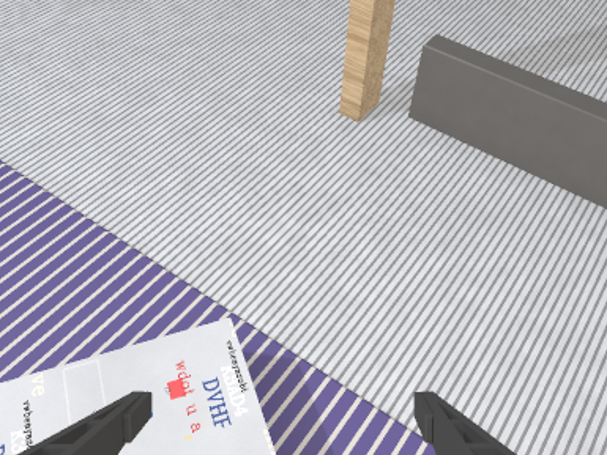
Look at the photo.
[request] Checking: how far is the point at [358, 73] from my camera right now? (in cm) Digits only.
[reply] 158
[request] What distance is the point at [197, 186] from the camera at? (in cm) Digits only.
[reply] 151
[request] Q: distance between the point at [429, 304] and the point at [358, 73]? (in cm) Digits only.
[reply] 65
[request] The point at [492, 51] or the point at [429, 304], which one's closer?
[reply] point at [429, 304]
